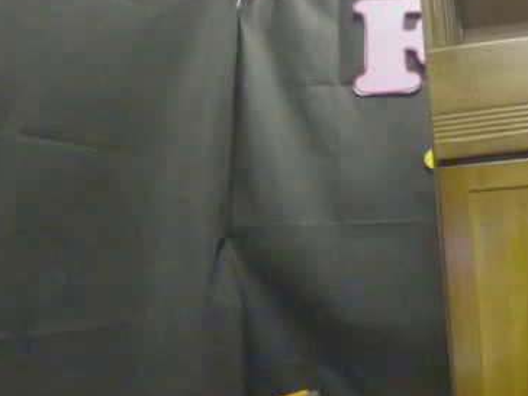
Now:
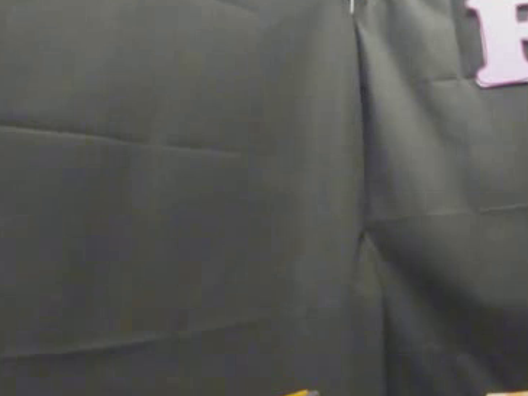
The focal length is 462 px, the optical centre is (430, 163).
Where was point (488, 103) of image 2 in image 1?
[363, 112]
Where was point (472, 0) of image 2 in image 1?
[360, 4]
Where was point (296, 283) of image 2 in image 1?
[150, 290]
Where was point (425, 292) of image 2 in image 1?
[286, 304]
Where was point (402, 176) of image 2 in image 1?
[267, 182]
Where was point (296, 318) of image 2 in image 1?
[150, 326]
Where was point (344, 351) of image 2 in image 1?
[201, 363]
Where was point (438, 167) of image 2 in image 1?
[305, 175]
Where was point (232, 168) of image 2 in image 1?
[90, 165]
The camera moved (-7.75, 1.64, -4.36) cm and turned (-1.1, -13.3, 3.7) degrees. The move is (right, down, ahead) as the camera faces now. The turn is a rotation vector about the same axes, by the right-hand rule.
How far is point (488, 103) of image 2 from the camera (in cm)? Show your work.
Same point in image 1: (363, 112)
Lens distortion: too large to triangulate
Estimated depth ≈ 144.5 cm
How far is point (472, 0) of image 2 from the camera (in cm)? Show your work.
Same point in image 1: (360, 4)
Lens distortion: too large to triangulate
Estimated depth ≈ 153.0 cm
